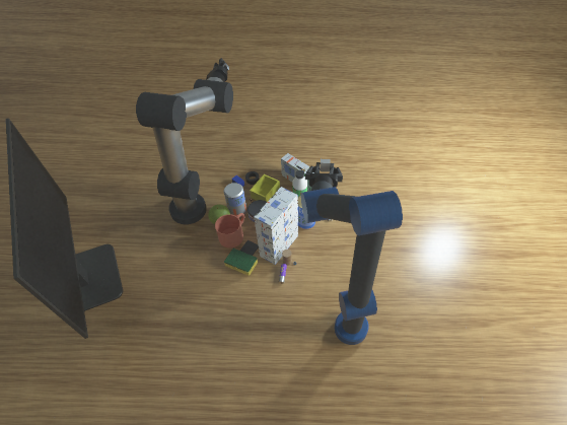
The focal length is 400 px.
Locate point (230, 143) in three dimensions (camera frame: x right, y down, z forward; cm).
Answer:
(-21.7, -28.7, 171.0)

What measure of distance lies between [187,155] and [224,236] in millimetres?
496

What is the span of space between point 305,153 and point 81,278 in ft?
3.013

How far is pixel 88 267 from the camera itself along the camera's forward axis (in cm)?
135.2

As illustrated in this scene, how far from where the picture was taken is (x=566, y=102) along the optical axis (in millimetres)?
1818

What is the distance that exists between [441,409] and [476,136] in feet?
3.787

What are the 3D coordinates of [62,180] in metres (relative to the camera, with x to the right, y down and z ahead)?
(-0.839, -0.122, 1.610)

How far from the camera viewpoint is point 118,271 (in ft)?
4.395

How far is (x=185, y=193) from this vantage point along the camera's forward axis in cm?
133.5

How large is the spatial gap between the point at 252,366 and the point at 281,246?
0.378 meters

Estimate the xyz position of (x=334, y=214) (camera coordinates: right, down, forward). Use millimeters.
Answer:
(110, 4, 865)

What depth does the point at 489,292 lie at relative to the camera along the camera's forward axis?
1243 millimetres

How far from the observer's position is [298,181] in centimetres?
140.2

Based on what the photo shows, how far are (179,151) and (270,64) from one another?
3.295 feet

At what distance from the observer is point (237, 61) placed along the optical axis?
6.832 feet

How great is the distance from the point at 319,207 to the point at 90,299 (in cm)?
81.2

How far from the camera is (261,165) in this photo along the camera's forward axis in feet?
5.330

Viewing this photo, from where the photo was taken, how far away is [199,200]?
1.479 m
